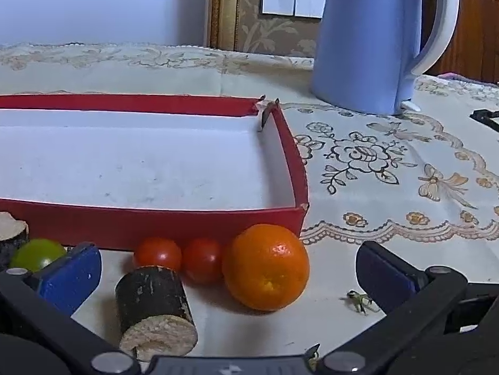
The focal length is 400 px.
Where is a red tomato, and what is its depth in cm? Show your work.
Location: (202, 253)
Opposite edges: (202, 238), (202, 284)
Apparent size = 284 - 238 = 46 px
Actual size: about 2.5 cm
Depth = focal length * actual size / apparent size = 400 * 2.5 / 46 = 21.7 cm
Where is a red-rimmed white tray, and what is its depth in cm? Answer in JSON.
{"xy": [114, 172], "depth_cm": 30.8}
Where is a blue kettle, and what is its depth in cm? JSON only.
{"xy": [367, 64], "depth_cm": 46.0}
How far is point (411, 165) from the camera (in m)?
0.352
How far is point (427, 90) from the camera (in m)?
0.613
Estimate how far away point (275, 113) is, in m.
0.365
